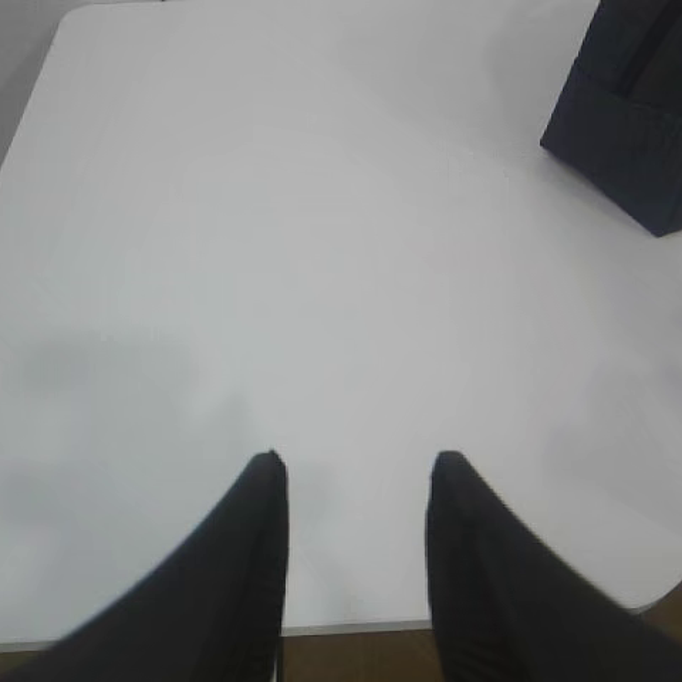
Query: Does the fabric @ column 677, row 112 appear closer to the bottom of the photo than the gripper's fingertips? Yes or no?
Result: No
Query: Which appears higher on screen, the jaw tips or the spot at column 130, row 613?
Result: The jaw tips
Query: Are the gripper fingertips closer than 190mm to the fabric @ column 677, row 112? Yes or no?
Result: No
